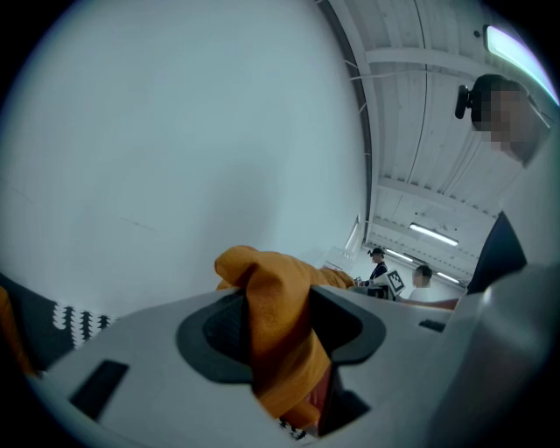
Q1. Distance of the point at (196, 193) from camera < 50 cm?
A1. yep

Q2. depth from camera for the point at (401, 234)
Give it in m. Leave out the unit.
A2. 3.078

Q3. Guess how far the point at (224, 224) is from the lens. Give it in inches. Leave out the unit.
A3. 17.5

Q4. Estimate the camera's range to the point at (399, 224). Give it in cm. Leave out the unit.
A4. 297.5

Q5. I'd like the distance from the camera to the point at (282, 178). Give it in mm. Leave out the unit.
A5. 577

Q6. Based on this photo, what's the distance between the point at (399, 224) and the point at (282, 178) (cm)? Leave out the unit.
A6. 412.0

